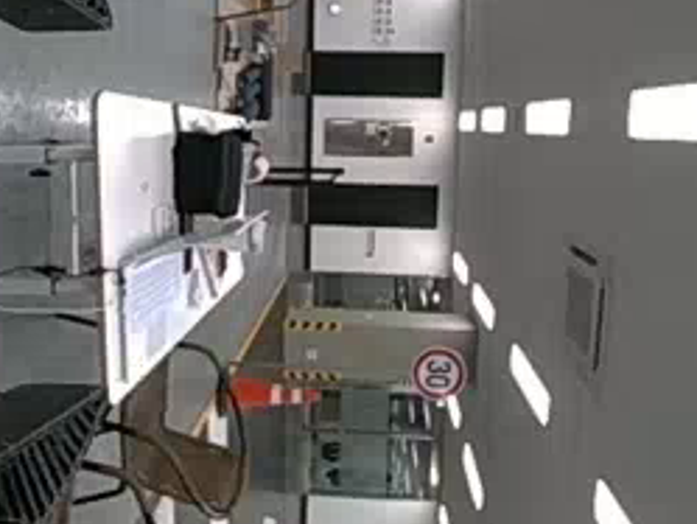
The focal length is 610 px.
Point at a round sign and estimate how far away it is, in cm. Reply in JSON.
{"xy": [438, 371], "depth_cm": 522.9}
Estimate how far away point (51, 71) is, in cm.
232.0
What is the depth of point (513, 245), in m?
6.097
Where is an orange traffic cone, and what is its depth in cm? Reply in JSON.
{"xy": [261, 393], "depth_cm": 490.2}
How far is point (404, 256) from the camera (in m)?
9.204
